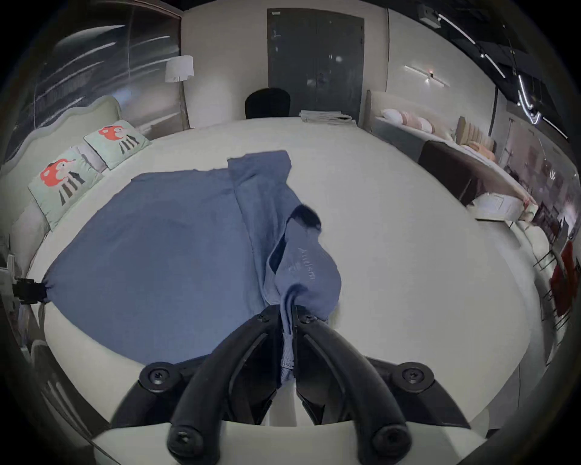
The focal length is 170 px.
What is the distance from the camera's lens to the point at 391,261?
171 millimetres

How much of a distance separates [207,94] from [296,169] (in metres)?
2.756

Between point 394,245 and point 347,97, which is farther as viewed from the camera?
point 347,97

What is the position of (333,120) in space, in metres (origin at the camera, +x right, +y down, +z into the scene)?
(0.235, -0.624, 0.803)

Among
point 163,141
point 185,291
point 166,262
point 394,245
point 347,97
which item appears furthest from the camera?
point 347,97

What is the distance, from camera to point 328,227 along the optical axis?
0.208m

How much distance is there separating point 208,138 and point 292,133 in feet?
1.197

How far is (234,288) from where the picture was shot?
145 mm

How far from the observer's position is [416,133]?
4.164ft

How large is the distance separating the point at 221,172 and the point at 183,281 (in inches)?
9.65

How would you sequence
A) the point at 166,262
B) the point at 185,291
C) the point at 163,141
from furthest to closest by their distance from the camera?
1. the point at 163,141
2. the point at 166,262
3. the point at 185,291

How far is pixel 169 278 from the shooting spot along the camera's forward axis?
0.495ft

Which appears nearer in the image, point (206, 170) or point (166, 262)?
point (166, 262)

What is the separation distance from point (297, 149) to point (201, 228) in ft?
1.148

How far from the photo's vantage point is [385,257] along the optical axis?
0.175m

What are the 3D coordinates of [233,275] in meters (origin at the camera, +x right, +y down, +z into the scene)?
(-0.054, 0.039, 0.153)

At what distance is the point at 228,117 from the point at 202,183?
261.0 cm

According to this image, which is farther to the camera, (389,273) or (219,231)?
(219,231)

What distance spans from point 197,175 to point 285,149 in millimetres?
237

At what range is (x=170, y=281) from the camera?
0.488 ft

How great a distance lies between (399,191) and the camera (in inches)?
11.15

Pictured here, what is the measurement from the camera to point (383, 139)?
1.892 metres

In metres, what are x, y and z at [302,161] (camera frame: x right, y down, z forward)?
(0.026, -0.159, 0.361)
